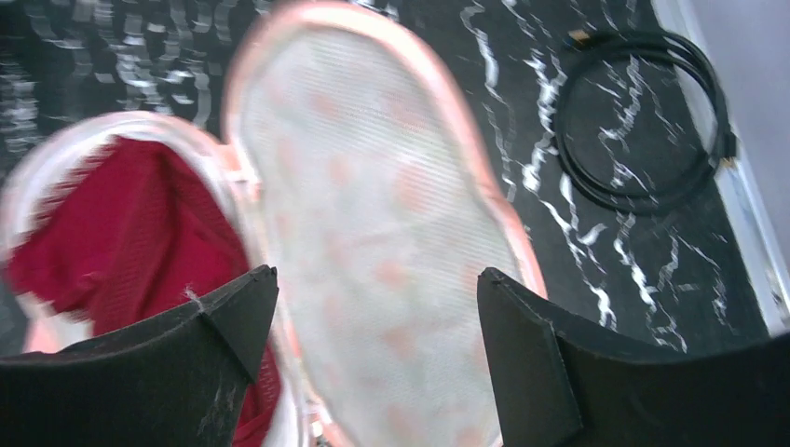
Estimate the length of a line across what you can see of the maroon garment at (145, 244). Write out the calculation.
Actual span ≈ 11.7 cm
Edges: (82, 313), (201, 184)
Apparent span = √((201 − 82)² + (313 − 184)²) = 176 px
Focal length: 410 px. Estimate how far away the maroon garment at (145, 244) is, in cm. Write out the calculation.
Distance = focal length × actual span ÷ apparent span = 410 × 11.7 ÷ 176 = 27.3 cm
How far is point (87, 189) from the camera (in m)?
0.27
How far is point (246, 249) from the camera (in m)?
0.28
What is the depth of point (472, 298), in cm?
30.7
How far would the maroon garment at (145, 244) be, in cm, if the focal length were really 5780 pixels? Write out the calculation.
Distance = focal length × actual span ÷ apparent span = 5780 × 11.7 ÷ 176 = 384.2 cm
